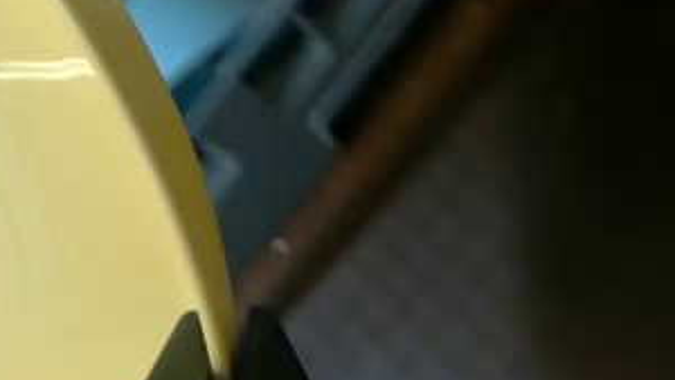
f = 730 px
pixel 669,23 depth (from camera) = 33.8 centimeters
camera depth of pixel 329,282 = 37.8 centimeters
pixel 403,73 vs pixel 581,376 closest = Pixel 581,376
